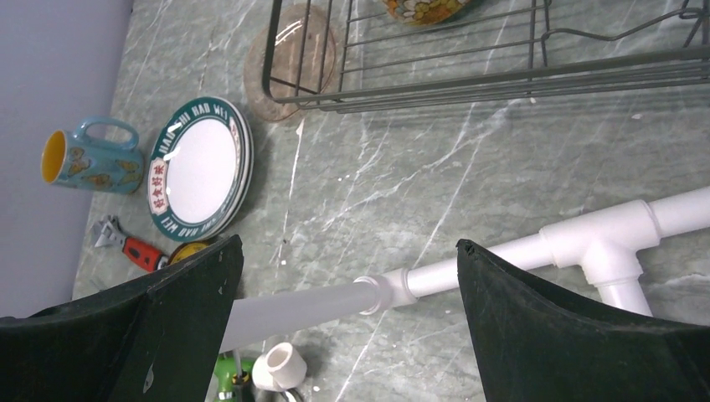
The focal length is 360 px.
Guess how far the surface at <485, 379> is from the lens.
A: 113 millimeters B: 67 millimeters
Answer: A
What distance is the surface at <274, 305> from the camera at?
A: 300 millimeters B: 213 millimeters
Answer: B
Distance from camera: which is greater, the surface at <198, 89> or the surface at <28, 327>?
A: the surface at <198, 89> B: the surface at <28, 327>
Answer: A
Depth reading at the surface at <97, 325>?
A: 38 millimeters B: 69 millimeters C: 124 millimeters
Answer: B
Roughly how far is the surface at <28, 327> from the surface at <553, 383> in the actual scene?
A: 151 millimeters B: 58 millimeters C: 93 millimeters
Answer: C
